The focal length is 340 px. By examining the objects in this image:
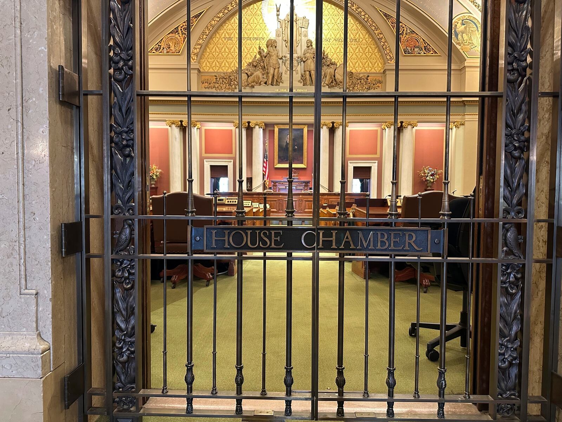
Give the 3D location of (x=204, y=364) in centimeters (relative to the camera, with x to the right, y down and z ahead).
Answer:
(-57, 114, 255)

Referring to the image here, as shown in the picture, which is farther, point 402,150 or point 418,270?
point 402,150

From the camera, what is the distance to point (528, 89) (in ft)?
5.84

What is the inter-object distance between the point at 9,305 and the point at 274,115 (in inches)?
453

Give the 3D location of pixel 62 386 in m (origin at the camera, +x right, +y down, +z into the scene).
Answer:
(-1.08, 0.86, 1.69)

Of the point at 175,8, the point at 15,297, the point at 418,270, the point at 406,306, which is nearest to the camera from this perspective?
the point at 15,297

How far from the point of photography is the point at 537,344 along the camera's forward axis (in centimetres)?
191

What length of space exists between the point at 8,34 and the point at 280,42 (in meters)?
11.6

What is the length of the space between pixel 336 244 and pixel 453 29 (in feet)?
36.9

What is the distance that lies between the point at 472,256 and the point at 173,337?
245 cm

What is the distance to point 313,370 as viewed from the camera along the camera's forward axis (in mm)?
1812

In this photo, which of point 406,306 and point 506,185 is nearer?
point 506,185

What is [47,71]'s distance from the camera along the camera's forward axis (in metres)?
1.57

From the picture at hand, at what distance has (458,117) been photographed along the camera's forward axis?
11.5 m

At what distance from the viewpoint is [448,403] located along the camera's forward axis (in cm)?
209

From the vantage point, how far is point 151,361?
2.63 meters

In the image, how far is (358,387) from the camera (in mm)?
2289

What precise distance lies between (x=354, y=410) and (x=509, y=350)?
2.93 ft

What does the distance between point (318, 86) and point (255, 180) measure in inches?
451

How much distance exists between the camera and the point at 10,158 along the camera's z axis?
5.20 feet

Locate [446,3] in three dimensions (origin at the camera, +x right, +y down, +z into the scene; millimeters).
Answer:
(4506, -5646, 9336)

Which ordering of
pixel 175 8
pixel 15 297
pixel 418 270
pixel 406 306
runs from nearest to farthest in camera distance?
pixel 15 297, pixel 418 270, pixel 406 306, pixel 175 8
